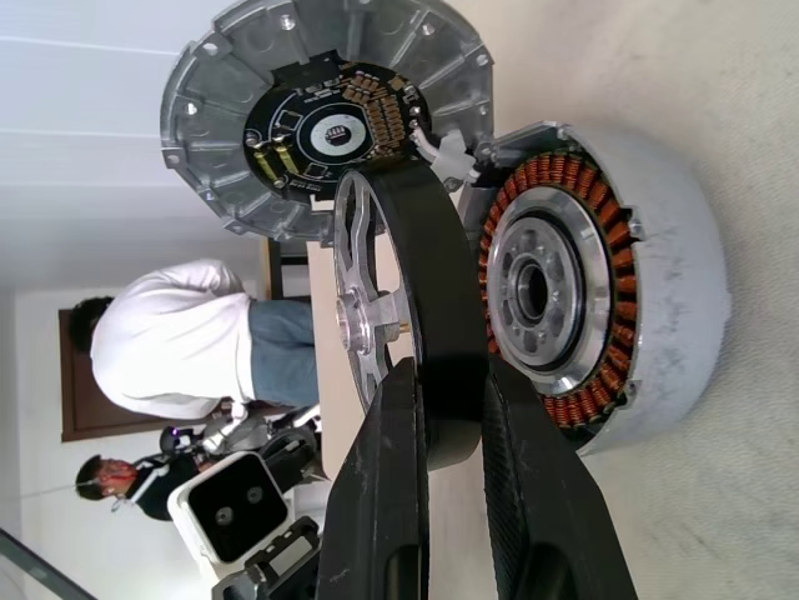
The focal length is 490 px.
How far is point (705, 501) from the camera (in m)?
0.123
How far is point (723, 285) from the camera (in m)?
0.100
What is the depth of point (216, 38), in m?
0.098
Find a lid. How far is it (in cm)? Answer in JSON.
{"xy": [301, 93], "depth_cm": 11.7}
